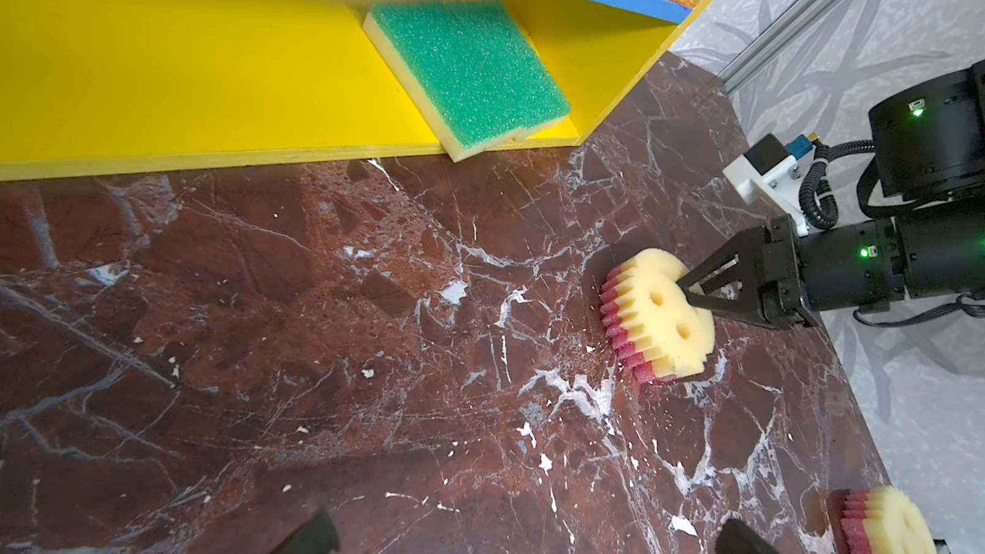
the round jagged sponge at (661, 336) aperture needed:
7.5 centimetres.
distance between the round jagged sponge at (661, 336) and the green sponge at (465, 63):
25.2 centimetres.
